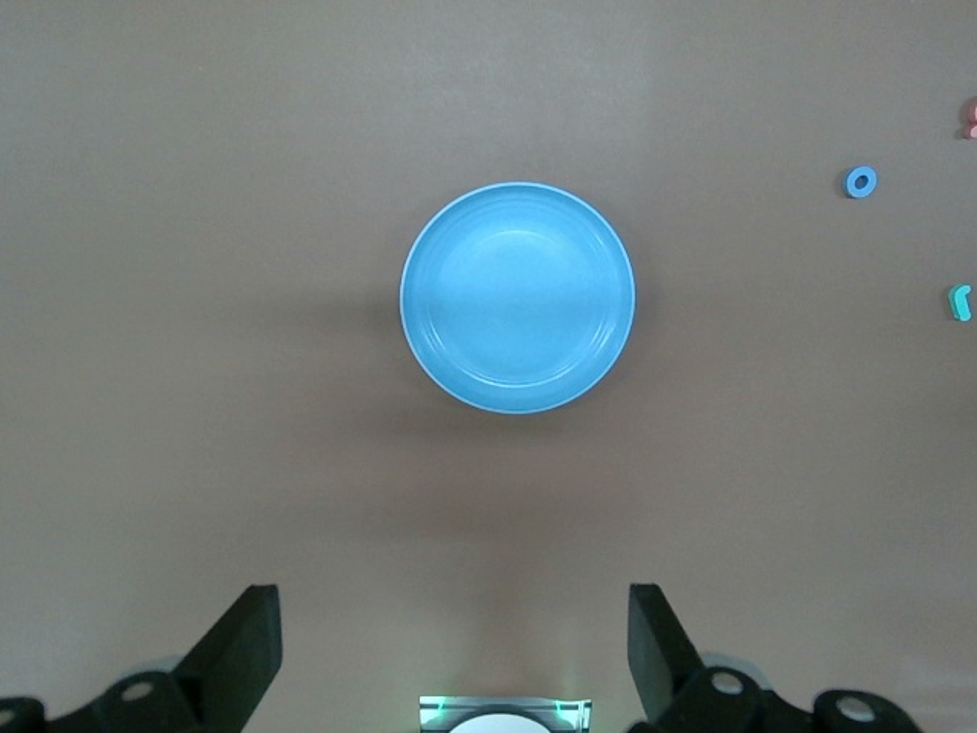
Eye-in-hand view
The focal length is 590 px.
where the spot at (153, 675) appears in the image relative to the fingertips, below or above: below
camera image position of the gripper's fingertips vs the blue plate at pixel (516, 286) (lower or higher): lower
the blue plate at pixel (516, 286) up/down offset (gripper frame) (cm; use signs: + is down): -10.6
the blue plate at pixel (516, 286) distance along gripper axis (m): 0.357
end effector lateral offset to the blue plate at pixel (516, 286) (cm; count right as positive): 3.0
